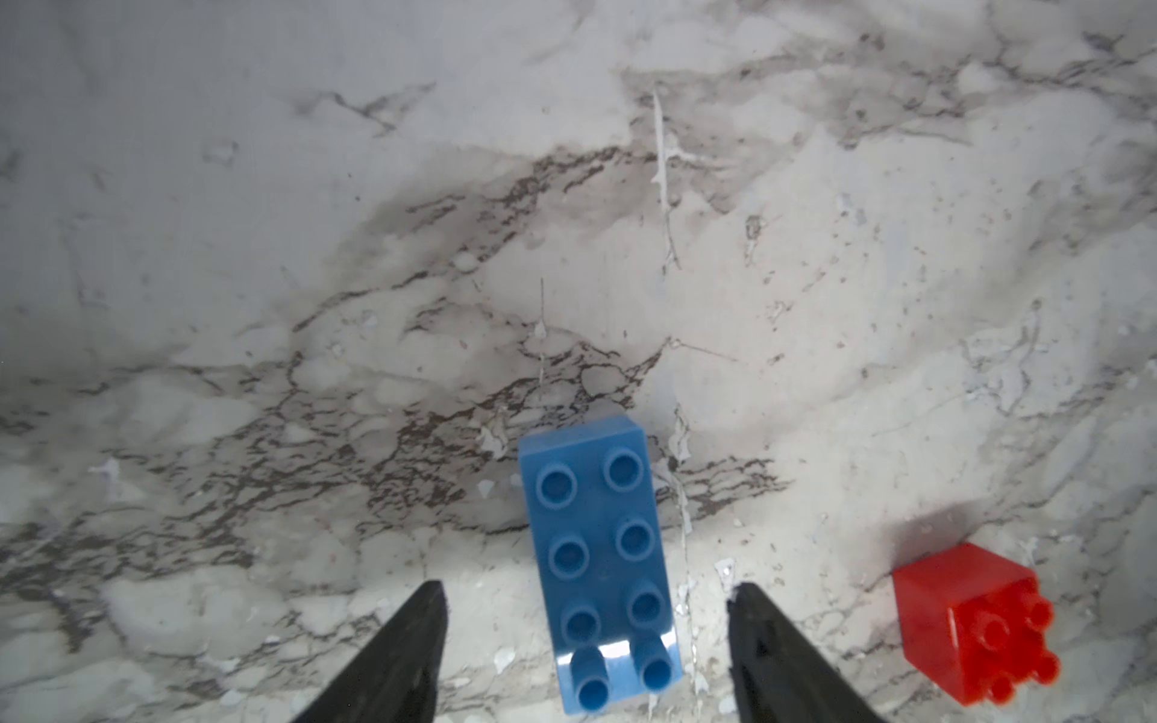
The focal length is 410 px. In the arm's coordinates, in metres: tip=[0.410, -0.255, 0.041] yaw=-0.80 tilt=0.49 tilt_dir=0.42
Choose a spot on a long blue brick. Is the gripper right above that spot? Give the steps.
Long blue brick: at (598, 564)
Where the gripper would land: (584, 598)
Offset right in the picture ≈ 0.003 m
Offset up in the picture ≈ 0.008 m
Picture right, in the arm's axes = (cos(yaw), sin(yaw)) = (cos(-0.80), sin(-0.80)) = (0.697, -0.717)
Picture up, in the arm's axes = (-sin(yaw), cos(yaw)) = (0.717, 0.697)
Move = offset right * picture right + offset up * picture up = 0.003 * (0.697, -0.717) + 0.008 * (0.717, 0.697) = (0.008, 0.003) m
Goal = tip + move = (0.410, -0.255) + (0.008, 0.003) = (0.418, -0.252) m
Distance to move = sqrt(0.008^2 + 0.003^2) = 0.009 m
Lined up (within 0.02 m)? 0.009 < 0.02, so yes
